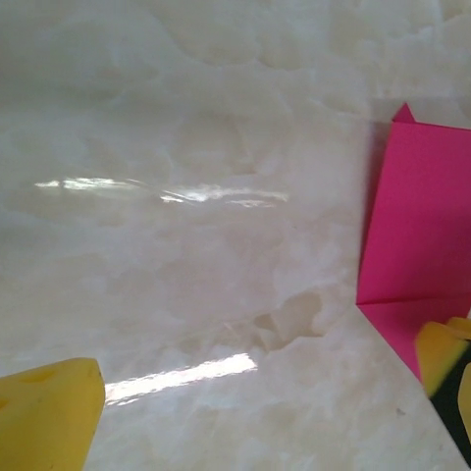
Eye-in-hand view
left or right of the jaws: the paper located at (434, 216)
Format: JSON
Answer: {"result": "right"}
